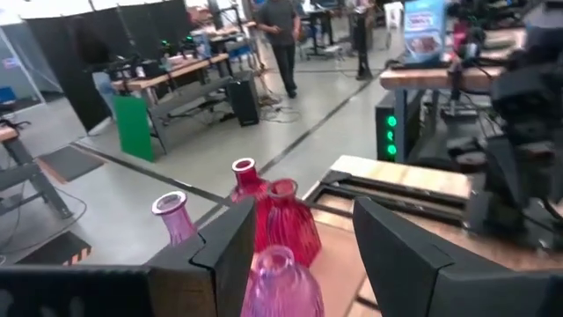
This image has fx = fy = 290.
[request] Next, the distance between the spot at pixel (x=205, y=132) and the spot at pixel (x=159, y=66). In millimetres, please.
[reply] About 979 mm
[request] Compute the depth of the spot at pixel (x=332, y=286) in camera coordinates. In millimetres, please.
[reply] About 329 mm
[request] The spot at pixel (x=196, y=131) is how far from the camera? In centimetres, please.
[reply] About 378.2 cm
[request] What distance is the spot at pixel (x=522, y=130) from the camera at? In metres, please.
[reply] About 0.324 m
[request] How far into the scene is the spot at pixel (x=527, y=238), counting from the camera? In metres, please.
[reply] About 0.480 m
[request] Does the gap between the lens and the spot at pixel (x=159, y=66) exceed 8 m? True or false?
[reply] False
